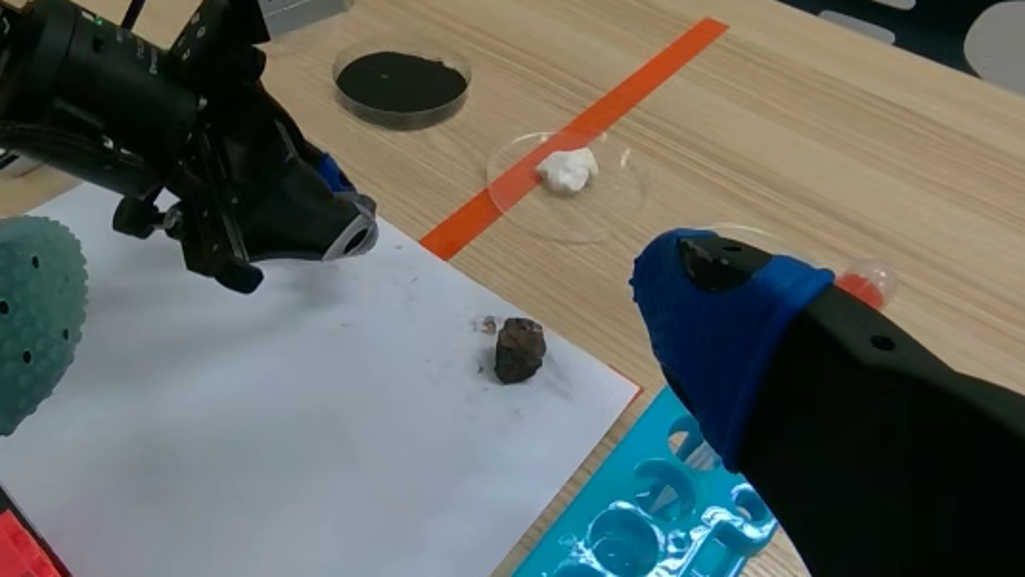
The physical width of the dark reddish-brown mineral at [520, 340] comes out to 21 millimetres.
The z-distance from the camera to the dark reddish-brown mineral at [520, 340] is 330 millimetres.
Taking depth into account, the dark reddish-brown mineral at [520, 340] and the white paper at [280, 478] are 116 millimetres apart.
